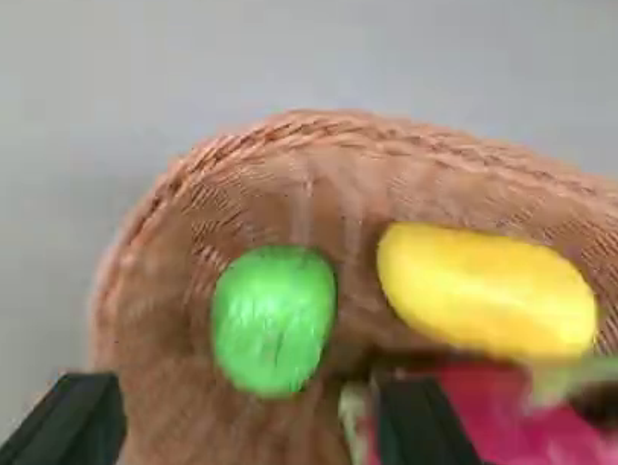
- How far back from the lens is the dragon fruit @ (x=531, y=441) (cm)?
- 26.4 centimeters
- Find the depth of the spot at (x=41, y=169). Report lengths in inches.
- 14.1 inches
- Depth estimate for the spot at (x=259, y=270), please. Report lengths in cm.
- 29.6 centimeters
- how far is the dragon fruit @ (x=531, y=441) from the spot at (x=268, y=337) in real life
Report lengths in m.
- 0.126 meters
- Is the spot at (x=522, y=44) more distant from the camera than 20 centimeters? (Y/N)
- Y
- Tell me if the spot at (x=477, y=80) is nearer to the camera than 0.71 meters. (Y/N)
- Y
